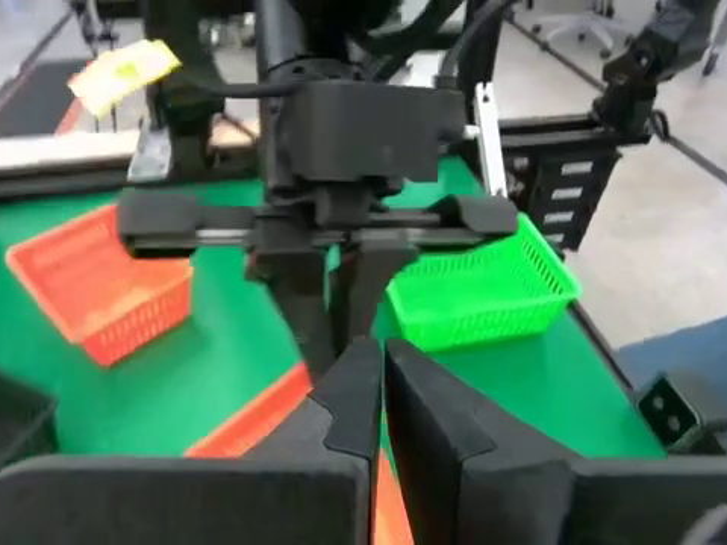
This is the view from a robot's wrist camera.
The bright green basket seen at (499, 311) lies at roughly 40.4 cm from the camera.
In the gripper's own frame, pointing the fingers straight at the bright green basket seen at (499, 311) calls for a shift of 12.6 cm to the right and 10.8 cm down.
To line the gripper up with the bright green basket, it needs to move 12.6 cm to the right.
